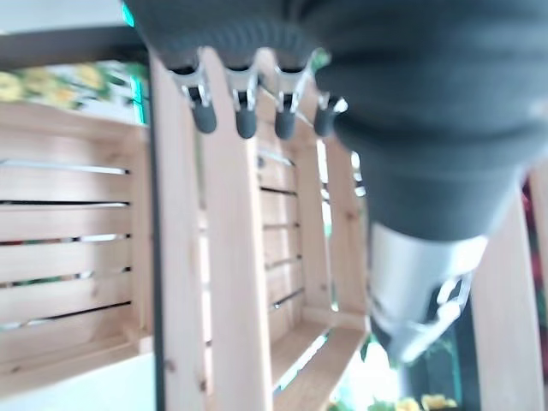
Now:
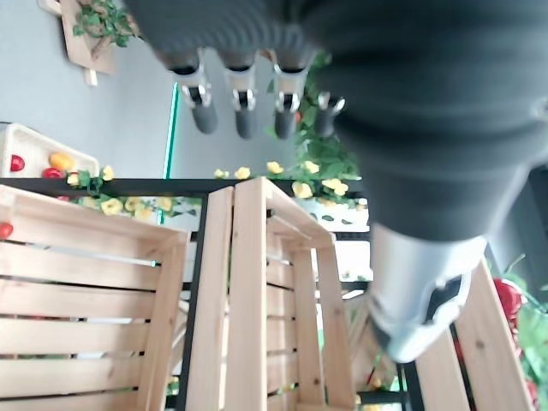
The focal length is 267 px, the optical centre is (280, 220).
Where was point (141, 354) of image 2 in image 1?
[128, 269]
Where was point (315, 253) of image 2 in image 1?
[323, 148]
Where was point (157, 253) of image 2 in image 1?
[122, 157]
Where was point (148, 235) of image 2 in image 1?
[101, 135]
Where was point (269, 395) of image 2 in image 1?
[272, 305]
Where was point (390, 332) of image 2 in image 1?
on the gripper
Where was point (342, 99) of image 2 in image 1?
on the gripper
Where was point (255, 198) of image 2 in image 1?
hidden
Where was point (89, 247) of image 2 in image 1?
[23, 151]
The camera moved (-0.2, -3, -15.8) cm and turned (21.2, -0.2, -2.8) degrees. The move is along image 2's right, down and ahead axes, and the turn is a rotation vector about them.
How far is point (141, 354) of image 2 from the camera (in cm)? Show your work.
Match in image 1: (128, 269)
Lens distortion: small
Corrected for the turn = (128, 269) rotated by (-21.2, 0.2, 2.8) degrees = (102, 375)
Parallax in x = 102 − 141 = -39 px
Pixels from centre = 102 − 280 = -178 px
Depth = (focal length × move right − pixels from centre × move ahead) ÷ parallax = (267 × (-0.2) − (-178) × (-15.8)) ÷ (-39) = (-53.4 − 2812.4) ÷ (-39) = -2865.8 ÷ (-39) = 73.5 cm
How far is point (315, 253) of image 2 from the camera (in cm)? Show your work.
Match in image 1: (323, 148)
Lens distortion: small
Corrected for the turn = (323, 148) rotated by (-21.2, 0.2, 2.8) degrees = (324, 251)
Parallax in x = 324 − 315 = 9 px, too small to triangulate
Depth by eye ≈ 77.4 cm
